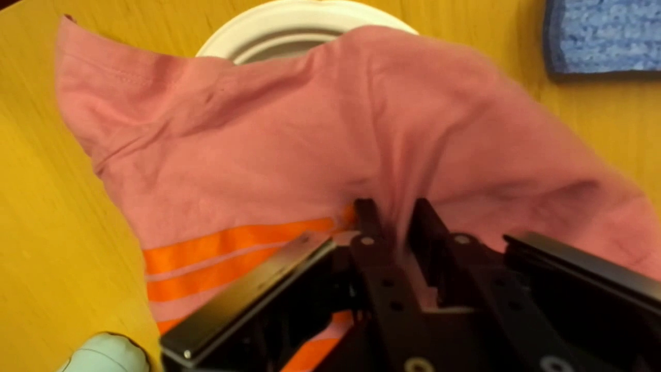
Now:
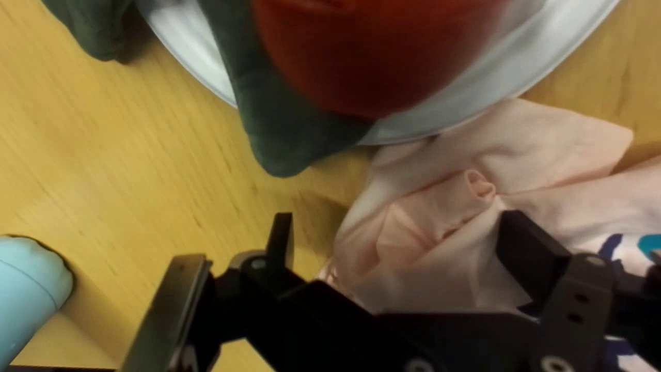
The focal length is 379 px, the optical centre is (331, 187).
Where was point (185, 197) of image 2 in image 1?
hidden
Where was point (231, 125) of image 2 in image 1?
hidden
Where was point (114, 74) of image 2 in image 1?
hidden
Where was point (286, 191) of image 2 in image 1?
hidden
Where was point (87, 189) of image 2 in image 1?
hidden
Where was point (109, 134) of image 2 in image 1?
hidden
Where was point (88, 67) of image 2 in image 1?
hidden
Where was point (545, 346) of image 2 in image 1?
on the gripper
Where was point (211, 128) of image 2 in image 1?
hidden
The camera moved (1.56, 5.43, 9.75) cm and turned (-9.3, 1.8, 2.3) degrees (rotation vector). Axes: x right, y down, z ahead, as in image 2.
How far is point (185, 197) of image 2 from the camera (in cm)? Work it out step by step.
In image 1: hidden, so can't triangulate
Estimated depth ≈ 22.9 cm
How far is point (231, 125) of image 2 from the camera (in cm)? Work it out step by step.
In image 1: hidden, so can't triangulate
Estimated depth ≈ 19.1 cm
